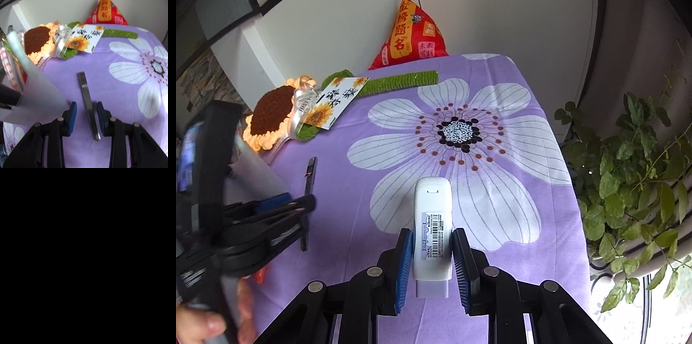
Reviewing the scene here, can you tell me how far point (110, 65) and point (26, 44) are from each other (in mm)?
225

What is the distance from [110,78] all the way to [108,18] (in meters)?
0.293

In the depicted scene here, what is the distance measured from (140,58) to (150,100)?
10.3 centimetres

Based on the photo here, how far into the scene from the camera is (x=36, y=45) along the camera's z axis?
0.543 feet

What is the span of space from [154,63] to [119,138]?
7.74 inches

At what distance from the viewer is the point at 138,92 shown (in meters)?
0.120

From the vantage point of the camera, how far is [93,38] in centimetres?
16.4

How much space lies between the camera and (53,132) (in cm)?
5.9

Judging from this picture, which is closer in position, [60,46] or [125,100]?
[125,100]

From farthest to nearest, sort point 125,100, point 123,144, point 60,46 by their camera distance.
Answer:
point 60,46 > point 125,100 > point 123,144

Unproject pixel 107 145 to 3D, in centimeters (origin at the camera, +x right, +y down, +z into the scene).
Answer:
(3.6, 9.8, 9.4)

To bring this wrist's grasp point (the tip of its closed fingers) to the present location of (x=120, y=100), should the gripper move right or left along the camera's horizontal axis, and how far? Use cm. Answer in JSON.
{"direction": "right", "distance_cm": 5.6}

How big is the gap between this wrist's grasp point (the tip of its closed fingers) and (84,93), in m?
0.021

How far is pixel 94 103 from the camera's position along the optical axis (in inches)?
5.05

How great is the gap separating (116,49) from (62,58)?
0.131 meters

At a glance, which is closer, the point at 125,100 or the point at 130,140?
the point at 130,140

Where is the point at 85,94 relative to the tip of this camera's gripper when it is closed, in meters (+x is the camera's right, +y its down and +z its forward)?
(-0.003, -0.018, 0.004)

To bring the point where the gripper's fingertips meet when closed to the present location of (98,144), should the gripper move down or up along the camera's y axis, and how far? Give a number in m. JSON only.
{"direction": "down", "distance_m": 0.060}

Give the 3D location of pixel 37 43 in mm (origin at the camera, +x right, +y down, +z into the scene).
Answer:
(-125, -107, 164)

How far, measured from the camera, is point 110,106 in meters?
0.121

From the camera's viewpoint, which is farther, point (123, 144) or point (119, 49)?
point (119, 49)

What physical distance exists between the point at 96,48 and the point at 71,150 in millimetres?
225

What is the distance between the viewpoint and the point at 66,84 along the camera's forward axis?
0.154 metres

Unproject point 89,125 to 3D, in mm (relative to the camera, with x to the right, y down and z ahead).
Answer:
(8, 66, 115)

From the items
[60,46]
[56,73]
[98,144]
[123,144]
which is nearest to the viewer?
[123,144]

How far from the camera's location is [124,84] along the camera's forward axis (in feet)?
0.432

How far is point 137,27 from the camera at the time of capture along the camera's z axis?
0.687ft
